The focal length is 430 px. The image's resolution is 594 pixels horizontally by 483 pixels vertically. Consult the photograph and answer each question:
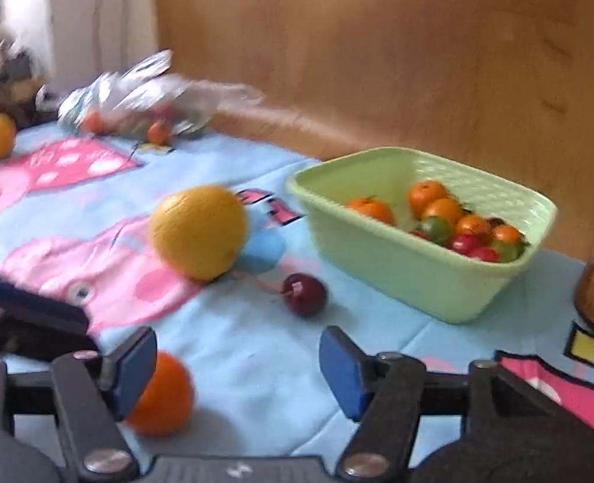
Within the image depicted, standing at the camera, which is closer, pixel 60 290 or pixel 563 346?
pixel 563 346

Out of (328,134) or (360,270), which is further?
(328,134)

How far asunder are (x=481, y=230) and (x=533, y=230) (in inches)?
1.75

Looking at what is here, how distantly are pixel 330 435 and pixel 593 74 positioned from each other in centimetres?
36.5

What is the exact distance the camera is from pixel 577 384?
0.678 feet

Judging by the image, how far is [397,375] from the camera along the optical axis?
0.084 meters

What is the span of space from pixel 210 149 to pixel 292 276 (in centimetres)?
31.1

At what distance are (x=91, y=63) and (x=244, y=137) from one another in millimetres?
458

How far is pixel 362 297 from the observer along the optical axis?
0.276m

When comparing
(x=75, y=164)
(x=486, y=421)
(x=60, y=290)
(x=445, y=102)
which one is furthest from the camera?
(x=75, y=164)

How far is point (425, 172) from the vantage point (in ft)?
1.294

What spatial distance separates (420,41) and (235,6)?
29.3 cm

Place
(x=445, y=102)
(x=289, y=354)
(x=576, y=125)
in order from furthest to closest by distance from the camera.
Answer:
(x=445, y=102) → (x=576, y=125) → (x=289, y=354)

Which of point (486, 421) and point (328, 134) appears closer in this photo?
point (486, 421)

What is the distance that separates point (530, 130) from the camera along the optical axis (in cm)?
37.7

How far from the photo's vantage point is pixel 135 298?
0.263 m

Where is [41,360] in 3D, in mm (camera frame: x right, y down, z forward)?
(-95, 46, 141)

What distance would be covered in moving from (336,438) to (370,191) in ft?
0.814

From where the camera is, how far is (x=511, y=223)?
0.340m

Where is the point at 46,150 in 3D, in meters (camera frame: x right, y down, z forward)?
(-0.339, -0.125, 0.519)

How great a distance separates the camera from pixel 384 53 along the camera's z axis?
17.48 inches

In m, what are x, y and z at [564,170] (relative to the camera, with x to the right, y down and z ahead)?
(0.264, -0.066, 0.366)

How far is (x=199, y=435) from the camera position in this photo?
18.0 centimetres
